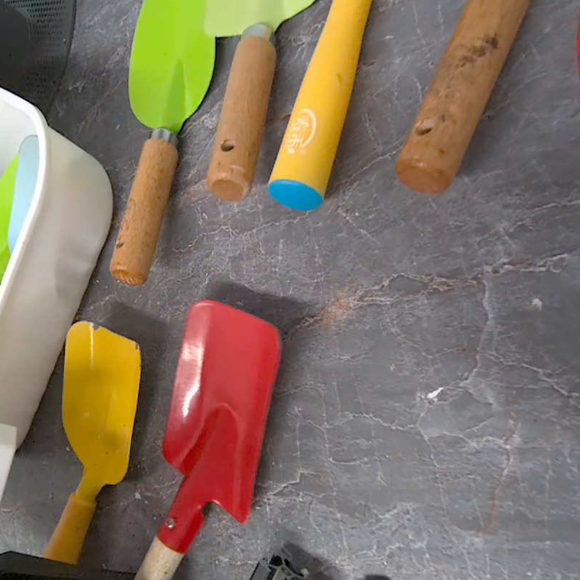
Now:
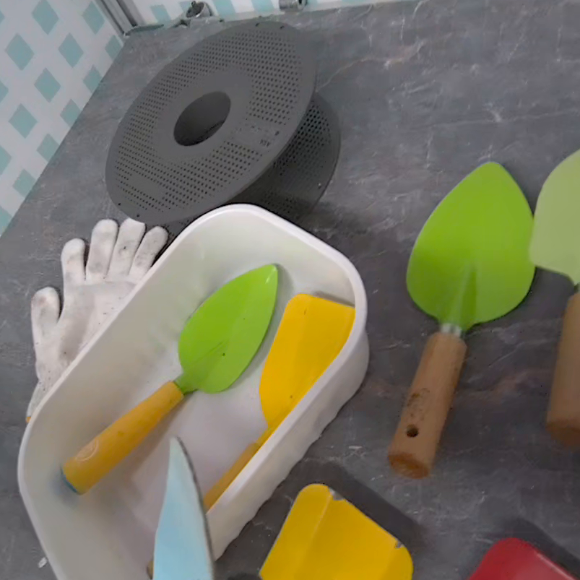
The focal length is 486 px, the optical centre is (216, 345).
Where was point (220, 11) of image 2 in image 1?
out of view
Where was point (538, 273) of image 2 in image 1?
[219, 44]
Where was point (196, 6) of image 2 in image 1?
out of view
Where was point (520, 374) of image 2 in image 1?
hidden
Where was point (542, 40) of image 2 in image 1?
out of view
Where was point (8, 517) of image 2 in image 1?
out of view
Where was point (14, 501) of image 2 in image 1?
out of view
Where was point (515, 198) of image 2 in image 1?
out of view
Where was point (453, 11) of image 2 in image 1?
out of view
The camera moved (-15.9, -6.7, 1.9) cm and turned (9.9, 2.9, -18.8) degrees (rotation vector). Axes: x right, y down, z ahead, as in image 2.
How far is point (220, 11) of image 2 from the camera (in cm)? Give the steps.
Same point in image 1: out of view, so can't triangulate
Estimated depth ≈ 62.7 cm
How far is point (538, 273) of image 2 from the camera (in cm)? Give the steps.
Same point in image 1: (219, 44)
Lens distortion: small, but non-square pixels can throw off triangulation
Estimated depth ≈ 29.5 cm
